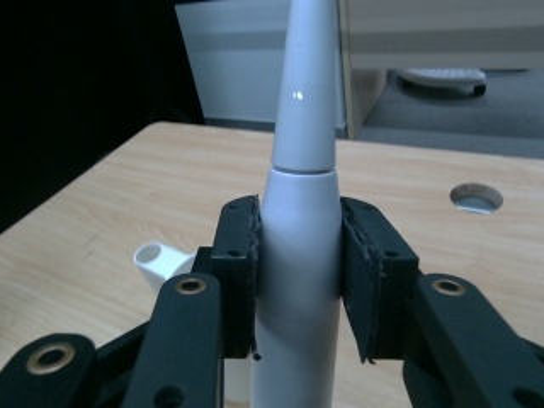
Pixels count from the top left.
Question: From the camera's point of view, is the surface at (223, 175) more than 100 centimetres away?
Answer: No

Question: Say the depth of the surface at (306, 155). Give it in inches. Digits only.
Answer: 3.4

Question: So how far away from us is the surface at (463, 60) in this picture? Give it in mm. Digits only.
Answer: 1283

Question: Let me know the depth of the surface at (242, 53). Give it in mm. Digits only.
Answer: 1590

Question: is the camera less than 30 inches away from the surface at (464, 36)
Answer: No

